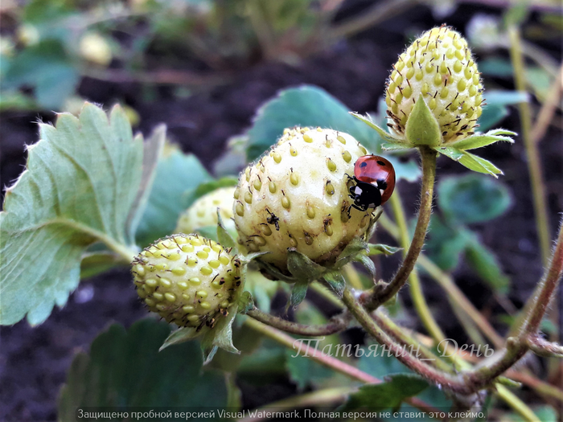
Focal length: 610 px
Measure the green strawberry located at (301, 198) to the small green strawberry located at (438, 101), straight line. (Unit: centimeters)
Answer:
2.2 centimeters.
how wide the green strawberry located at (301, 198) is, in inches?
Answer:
0.8 inches.
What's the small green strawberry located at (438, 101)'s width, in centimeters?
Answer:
1.5 centimeters.
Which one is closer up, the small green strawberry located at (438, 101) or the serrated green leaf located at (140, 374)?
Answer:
The small green strawberry.
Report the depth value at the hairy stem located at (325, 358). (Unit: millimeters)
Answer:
106 millimeters.
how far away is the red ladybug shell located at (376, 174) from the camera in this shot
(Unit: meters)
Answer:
0.075 meters.
